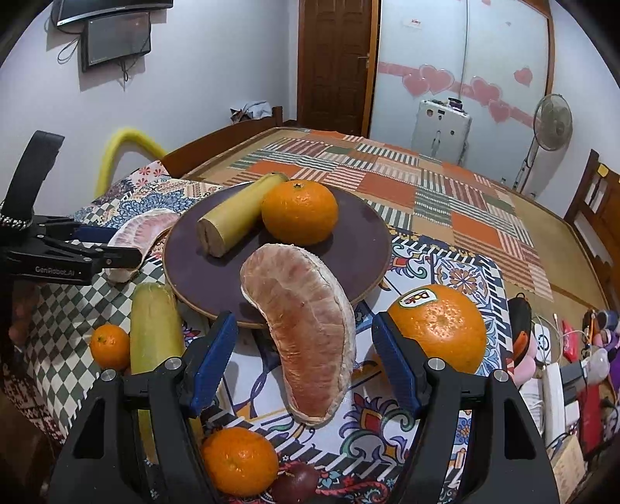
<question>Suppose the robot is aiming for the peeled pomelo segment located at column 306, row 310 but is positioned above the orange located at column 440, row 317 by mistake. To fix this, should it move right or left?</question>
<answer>left</answer>
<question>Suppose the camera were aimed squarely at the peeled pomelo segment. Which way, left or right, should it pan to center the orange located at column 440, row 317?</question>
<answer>right</answer>
